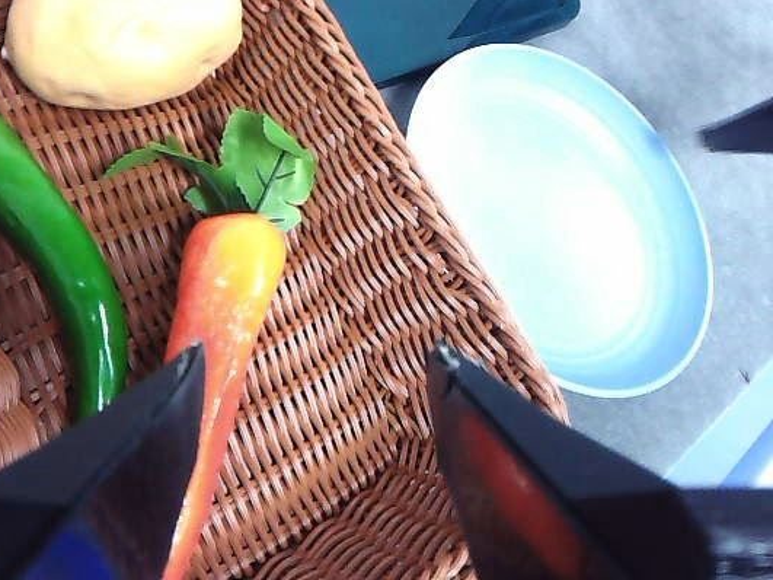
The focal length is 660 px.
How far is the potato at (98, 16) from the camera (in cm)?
24.0
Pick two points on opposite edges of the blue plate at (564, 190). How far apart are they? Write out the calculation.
Real span ≈ 20.1 cm
Edge pixels: (475, 48), (678, 372)
Span in pixels = √((678 - 475)² + (372 - 48)²) = 382 px
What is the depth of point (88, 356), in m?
0.225
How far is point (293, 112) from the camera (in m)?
0.289
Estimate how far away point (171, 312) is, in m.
0.258
